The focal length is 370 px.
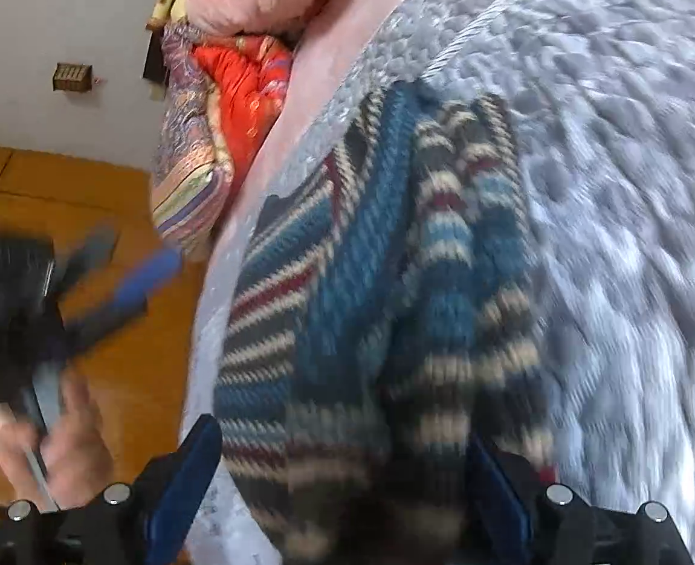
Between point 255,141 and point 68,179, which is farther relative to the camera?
point 68,179

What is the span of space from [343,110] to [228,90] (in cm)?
50.4

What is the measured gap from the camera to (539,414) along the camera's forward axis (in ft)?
0.318

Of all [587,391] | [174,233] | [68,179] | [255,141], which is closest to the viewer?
[587,391]

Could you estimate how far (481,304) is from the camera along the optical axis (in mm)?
118

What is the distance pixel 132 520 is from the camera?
5.9 cm

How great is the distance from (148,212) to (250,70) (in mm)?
1830

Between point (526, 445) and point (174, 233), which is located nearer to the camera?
point (526, 445)

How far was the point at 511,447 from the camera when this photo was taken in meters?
0.096

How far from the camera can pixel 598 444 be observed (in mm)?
98

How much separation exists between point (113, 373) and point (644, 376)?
225.0cm

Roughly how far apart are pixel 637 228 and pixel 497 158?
6.4cm

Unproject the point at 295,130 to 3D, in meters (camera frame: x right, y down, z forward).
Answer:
(-0.080, -0.246, 0.556)

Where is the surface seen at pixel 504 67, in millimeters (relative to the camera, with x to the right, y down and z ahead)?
(92, -129, 178)

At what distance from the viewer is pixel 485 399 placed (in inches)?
4.18

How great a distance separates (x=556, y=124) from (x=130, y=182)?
2.681 m

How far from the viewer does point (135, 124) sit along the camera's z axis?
6.183ft

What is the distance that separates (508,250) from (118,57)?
7.047 feet

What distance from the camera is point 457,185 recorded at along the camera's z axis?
14.2 centimetres

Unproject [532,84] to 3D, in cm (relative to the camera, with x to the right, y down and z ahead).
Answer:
(9.6, -10.7, 15.8)

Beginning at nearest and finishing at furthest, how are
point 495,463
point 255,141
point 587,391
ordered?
point 495,463, point 587,391, point 255,141

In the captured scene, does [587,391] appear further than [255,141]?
No

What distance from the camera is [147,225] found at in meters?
2.176
